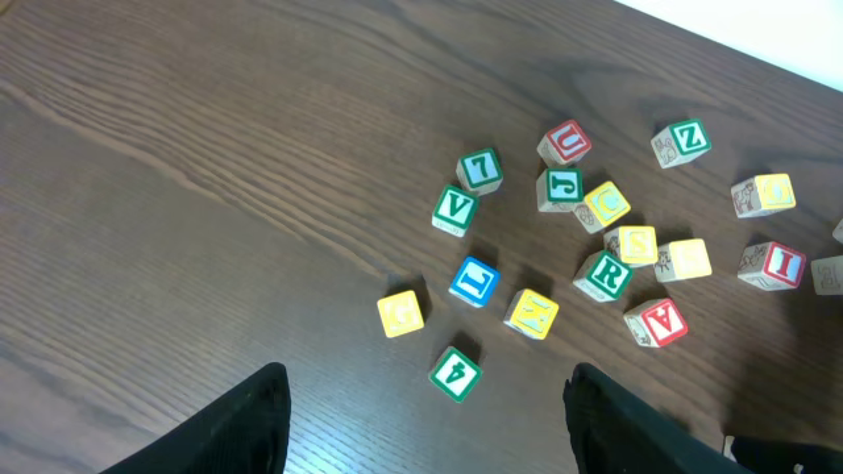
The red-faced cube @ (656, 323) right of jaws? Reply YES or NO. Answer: YES
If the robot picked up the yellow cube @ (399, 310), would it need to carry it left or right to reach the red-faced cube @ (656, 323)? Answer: right
